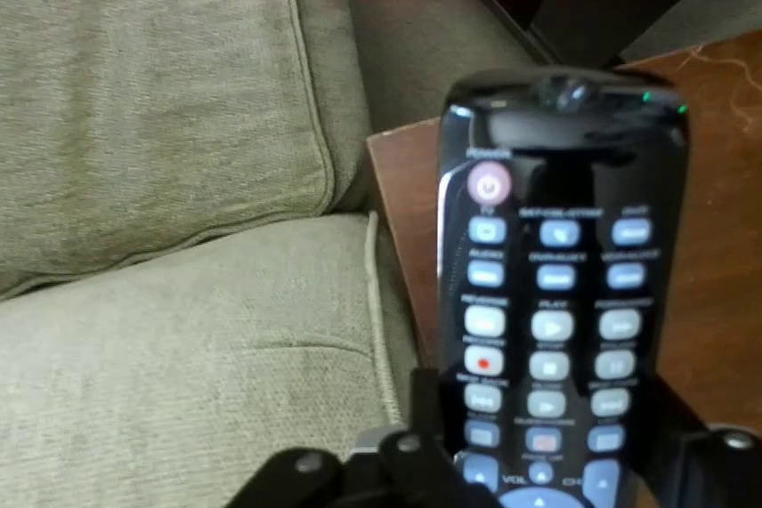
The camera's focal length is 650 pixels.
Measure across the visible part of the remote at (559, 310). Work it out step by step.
Actual size ≈ 4.9 cm
Edge pixels: (439, 305), (662, 315)
Size in the image = √((662 - 439)² + (315 - 305)²) = 223 px
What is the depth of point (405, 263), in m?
0.429
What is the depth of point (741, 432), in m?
0.127
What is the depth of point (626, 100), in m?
0.129
